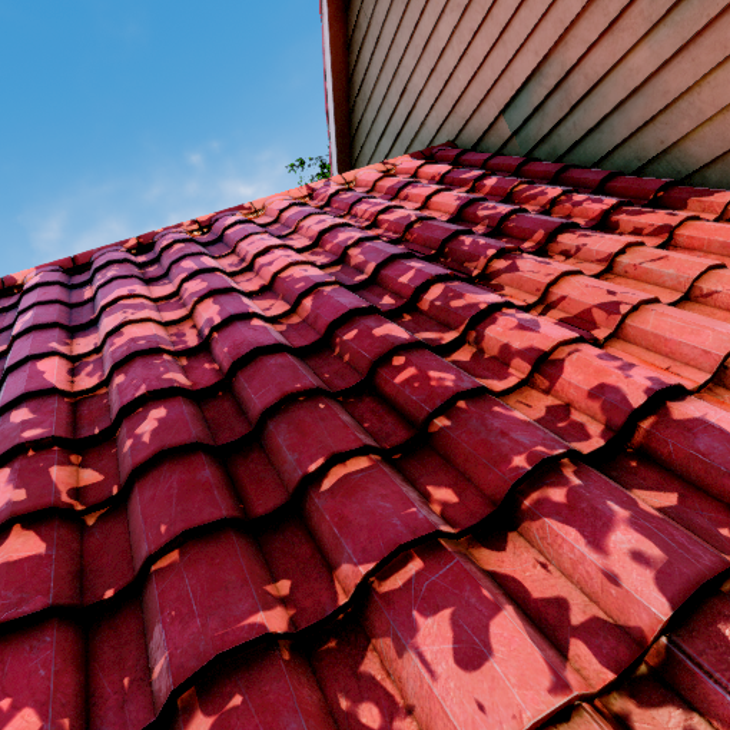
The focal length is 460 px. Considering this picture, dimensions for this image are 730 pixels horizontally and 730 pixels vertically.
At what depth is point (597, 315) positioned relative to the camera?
227cm

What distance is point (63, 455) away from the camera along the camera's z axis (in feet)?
6.19

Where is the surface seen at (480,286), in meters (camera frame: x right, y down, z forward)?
(0.66, -0.46, 2.73)

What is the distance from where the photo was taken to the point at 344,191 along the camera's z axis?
171 inches

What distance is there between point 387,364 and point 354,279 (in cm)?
101

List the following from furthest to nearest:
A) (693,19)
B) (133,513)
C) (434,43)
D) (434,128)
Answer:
(434,128) > (434,43) > (693,19) > (133,513)

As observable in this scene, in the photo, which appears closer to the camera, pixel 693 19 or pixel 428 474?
pixel 428 474

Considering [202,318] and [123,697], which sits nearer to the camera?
[123,697]

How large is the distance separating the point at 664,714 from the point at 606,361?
1.19m

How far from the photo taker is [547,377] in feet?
6.45

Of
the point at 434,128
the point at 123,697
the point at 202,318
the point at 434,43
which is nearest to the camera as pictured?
the point at 123,697

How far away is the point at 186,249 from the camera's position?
11.7 feet

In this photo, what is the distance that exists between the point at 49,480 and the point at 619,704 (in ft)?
6.40

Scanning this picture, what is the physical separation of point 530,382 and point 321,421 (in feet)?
2.97

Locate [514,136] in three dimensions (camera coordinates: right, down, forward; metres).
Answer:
(1.45, -2.25, 4.56)

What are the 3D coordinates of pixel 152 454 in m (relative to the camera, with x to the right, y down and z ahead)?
(-0.84, 0.35, 1.75)

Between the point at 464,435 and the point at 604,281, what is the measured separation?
151cm

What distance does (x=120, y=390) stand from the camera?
215 cm

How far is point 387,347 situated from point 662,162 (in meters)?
2.91

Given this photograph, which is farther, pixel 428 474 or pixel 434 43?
pixel 434 43

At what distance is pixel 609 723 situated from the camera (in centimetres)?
108

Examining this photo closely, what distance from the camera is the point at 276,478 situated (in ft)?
5.62

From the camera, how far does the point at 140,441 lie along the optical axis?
184 cm
